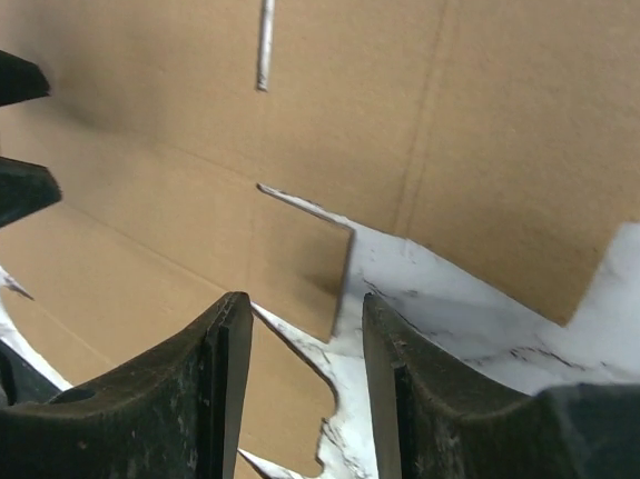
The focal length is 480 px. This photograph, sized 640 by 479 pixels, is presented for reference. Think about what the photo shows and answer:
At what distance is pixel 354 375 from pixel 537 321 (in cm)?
6.8

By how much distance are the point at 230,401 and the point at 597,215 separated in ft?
0.316

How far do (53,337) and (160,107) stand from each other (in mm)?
209

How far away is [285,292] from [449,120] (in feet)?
0.283

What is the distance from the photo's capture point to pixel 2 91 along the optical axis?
0.650 ft

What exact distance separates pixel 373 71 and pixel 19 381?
0.400 m

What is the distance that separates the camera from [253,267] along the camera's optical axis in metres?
0.181

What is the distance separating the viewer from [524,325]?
0.129 m

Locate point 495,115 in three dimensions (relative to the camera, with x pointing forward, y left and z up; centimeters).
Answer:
(11.5, -4.2, 3.0)

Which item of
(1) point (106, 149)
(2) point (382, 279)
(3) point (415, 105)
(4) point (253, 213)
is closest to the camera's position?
(3) point (415, 105)

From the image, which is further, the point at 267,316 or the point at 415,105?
the point at 267,316

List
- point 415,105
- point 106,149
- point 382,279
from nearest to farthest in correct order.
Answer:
point 415,105 → point 382,279 → point 106,149

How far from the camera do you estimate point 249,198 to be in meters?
0.170

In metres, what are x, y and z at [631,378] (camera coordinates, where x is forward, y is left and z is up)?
(0.118, -0.077, -0.034)

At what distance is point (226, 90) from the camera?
0.520ft

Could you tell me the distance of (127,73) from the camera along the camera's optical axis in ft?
0.601

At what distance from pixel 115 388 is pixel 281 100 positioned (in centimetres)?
10.0

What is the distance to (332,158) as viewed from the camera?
14.5 cm

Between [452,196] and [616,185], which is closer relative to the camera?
[616,185]

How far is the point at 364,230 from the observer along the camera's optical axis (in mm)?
147

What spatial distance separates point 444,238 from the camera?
0.133 meters

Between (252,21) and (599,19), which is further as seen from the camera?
(252,21)

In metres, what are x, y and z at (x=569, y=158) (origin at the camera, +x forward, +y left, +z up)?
(0.109, -0.057, 0.018)
